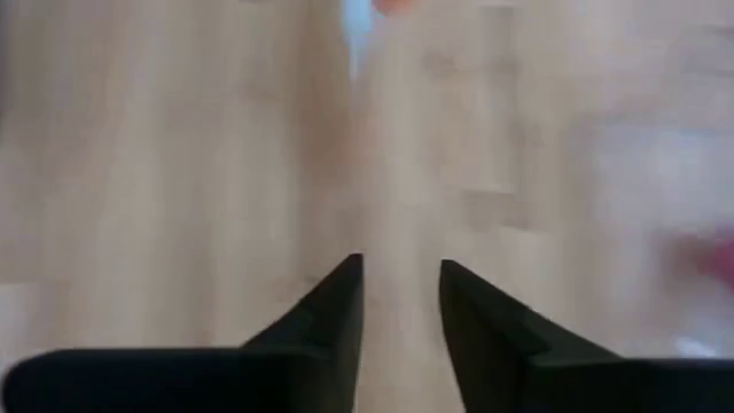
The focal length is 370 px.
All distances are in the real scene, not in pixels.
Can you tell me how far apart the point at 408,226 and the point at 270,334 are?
8.40 inches

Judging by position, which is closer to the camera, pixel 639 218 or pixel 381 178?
pixel 381 178

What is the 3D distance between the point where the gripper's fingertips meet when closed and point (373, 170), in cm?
16.9

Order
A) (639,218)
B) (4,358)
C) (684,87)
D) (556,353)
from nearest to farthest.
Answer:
(556,353), (4,358), (639,218), (684,87)

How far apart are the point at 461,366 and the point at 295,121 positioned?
0.219 meters

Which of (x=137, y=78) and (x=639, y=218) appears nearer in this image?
(x=137, y=78)

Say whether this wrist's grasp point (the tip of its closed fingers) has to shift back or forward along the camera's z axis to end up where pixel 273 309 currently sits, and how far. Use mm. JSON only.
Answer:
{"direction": "forward", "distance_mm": 139}

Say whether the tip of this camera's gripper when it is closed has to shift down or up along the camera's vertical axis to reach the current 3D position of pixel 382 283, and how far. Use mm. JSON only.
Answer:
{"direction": "down", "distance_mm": 35}

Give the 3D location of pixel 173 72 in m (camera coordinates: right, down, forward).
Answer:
(-0.136, -0.094, 0.256)

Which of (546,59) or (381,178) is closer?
(381,178)

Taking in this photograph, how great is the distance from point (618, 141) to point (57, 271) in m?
0.424

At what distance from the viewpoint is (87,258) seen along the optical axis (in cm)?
23.2

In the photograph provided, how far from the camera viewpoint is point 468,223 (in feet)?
0.917

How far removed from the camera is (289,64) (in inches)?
10.68

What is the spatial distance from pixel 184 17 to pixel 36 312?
0.704 feet

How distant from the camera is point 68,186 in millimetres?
235

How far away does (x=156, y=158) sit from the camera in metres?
0.247

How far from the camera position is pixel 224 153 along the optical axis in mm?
255

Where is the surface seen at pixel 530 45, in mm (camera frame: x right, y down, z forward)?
(134, -137, 309)

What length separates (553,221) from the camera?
29.2cm

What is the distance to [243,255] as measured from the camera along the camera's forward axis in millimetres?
249

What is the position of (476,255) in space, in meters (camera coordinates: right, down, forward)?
(0.079, 0.035, 0.277)

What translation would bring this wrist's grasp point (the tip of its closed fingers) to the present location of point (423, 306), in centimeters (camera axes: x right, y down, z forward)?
(2.8, 5.2, 15.6)

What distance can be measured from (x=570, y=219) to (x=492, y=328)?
0.265 metres

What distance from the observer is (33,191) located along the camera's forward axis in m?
0.232

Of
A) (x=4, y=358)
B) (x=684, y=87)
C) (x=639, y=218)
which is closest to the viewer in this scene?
(x=4, y=358)

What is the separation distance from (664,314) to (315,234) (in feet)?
0.940
